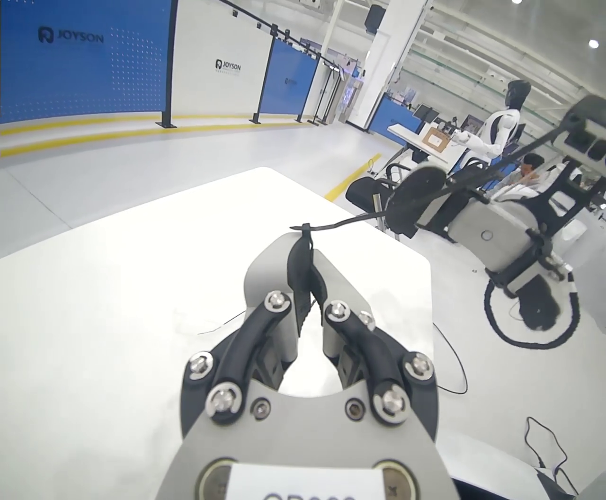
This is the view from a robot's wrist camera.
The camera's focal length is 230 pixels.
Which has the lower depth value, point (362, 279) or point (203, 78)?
Point (362, 279).
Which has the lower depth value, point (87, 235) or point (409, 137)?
Point (87, 235).
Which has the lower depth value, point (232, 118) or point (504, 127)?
Point (504, 127).
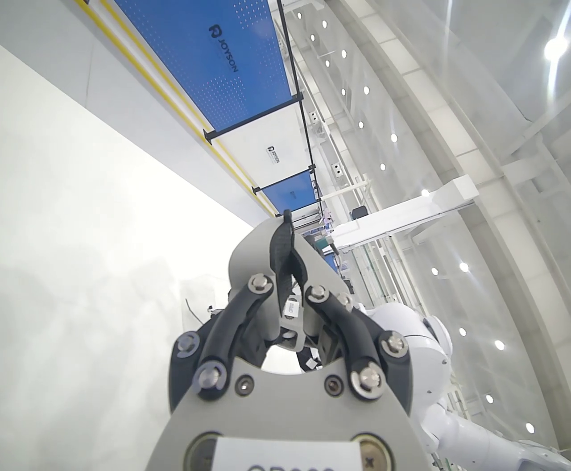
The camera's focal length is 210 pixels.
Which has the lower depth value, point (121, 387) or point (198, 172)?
Point (121, 387).
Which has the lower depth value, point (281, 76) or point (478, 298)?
Point (281, 76).
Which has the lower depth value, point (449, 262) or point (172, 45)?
Point (172, 45).
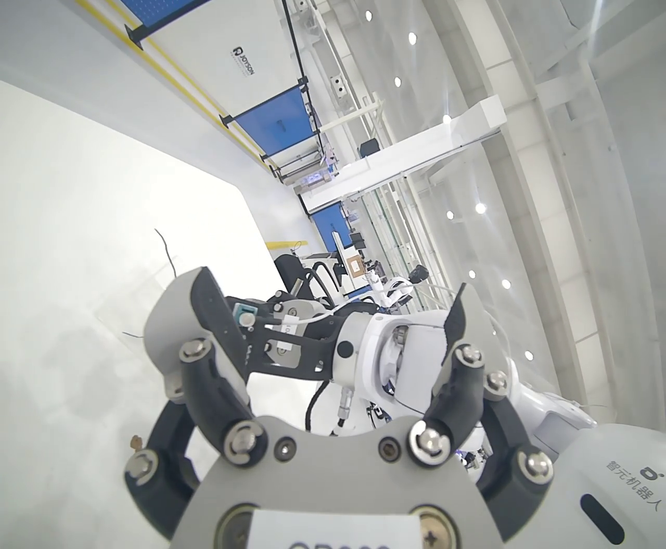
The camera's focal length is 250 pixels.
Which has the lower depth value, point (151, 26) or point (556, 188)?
Point (151, 26).
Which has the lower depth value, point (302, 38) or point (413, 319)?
Point (413, 319).
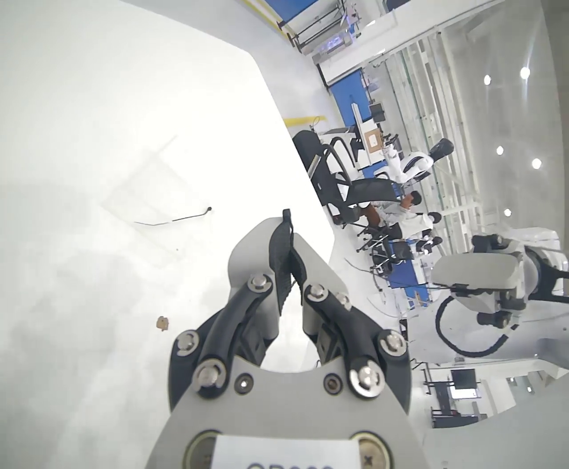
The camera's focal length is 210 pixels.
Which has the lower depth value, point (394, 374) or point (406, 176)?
Point (394, 374).
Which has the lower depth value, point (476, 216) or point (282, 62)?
Point (282, 62).
